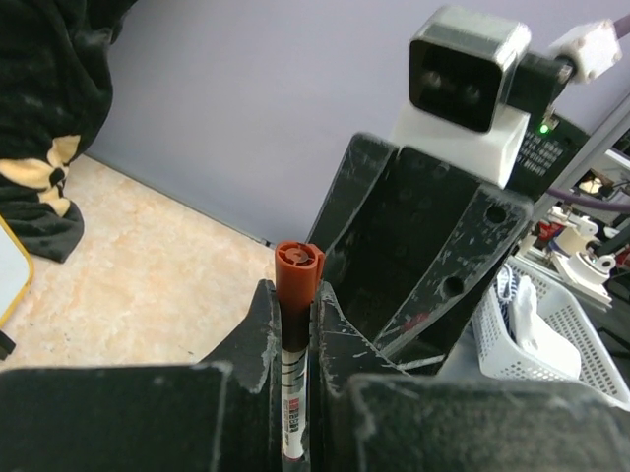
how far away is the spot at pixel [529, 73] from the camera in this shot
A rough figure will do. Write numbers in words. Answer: one hundred sixty-eight millimetres
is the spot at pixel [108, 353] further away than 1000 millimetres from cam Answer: no
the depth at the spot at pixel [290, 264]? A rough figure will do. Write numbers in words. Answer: one hundred fourteen millimetres
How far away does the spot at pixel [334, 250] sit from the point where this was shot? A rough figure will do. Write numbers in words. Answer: one hundred eighty-nine millimetres
